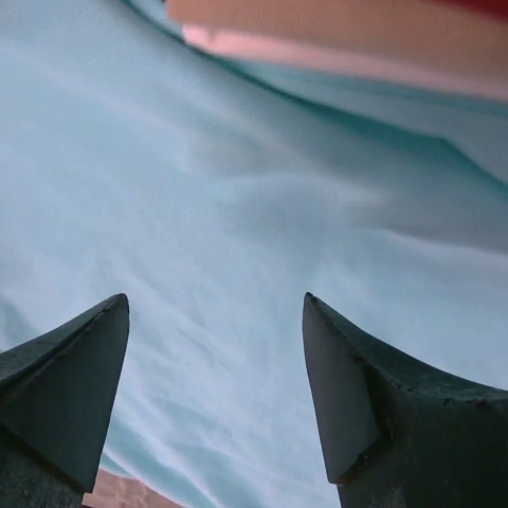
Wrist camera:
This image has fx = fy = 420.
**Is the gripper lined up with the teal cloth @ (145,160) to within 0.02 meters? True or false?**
False

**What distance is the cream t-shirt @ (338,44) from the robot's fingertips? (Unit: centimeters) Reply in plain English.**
Straight-line range from the fingertips to the cream t-shirt @ (338,44): 9.0 centimeters.

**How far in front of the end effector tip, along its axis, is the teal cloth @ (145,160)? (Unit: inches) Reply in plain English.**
Projected onto the approach axis, the distance from the fingertips to the teal cloth @ (145,160) comes to 2.6 inches.

